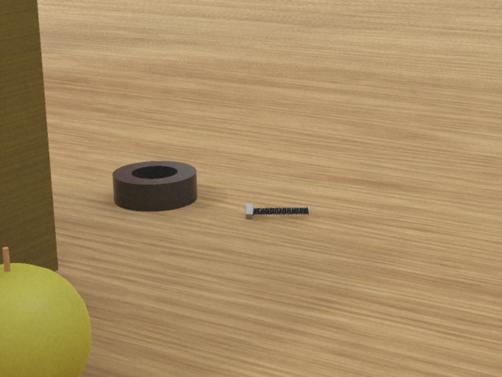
The distance between the camera and the bolt @ 273,210 comes out to 67.3 cm.
From the lens, the surface at 96,338 is about 50.9 cm away.
The estimated distance from the bolt @ 273,210 to the surface at 132,181 is 9.8 cm.
The surface at 70,306 is at a depth of 42.9 cm.
